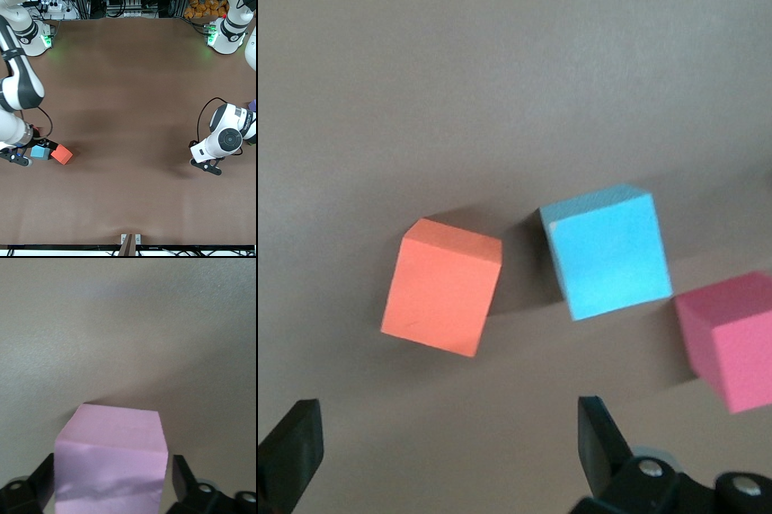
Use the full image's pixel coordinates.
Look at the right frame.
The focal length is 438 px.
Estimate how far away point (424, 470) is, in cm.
35.4
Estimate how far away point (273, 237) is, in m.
0.314
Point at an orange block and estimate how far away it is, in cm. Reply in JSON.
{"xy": [444, 287], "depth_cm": 25.4}
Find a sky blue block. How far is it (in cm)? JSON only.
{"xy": [609, 252], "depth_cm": 24.6}
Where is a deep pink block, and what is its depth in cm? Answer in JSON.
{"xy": [755, 338], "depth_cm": 25.2}
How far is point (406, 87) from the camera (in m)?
0.285
